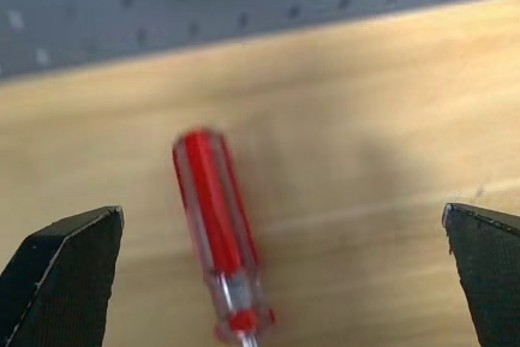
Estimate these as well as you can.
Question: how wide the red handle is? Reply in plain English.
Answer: I'd put it at 2.2 centimetres.

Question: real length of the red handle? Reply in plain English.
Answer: close to 8.0 centimetres

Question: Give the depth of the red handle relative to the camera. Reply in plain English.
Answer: Roughly 17.4 centimetres from the viewpoint.

